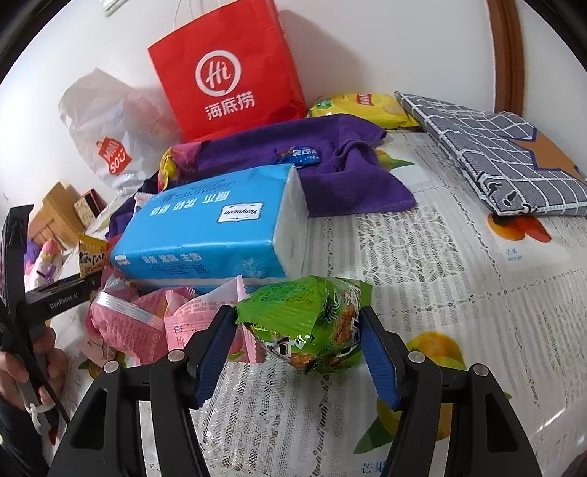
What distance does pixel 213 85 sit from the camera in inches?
12.49

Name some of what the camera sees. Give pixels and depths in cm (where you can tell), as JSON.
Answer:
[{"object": "checked grey cloth", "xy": [498, 147]}, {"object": "tissue pack", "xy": [212, 231], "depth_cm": 13.1}, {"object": "yellow chip bag", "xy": [364, 105], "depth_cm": 33.8}, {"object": "green snack bag", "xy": [311, 319], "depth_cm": 9.0}]

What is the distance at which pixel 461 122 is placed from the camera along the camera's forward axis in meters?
0.282

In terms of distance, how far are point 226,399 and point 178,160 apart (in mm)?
294

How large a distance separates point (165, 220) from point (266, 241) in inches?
3.57

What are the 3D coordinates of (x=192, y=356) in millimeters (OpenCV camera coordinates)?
(-37, 42, 72)

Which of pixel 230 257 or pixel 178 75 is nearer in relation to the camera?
pixel 230 257

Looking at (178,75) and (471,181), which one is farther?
(178,75)

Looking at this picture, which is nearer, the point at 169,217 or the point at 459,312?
the point at 459,312

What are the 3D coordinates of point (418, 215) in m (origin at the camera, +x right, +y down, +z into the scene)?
(0.106, -0.020, 0.179)

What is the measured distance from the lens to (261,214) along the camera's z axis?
5.13 inches

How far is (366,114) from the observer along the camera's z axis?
32.8 cm

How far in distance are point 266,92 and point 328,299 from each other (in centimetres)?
34.3

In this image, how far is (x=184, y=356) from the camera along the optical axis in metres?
0.070

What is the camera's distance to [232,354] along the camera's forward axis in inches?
4.85

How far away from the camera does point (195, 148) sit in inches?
11.23

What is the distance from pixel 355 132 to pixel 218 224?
0.776 feet

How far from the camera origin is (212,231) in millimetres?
131
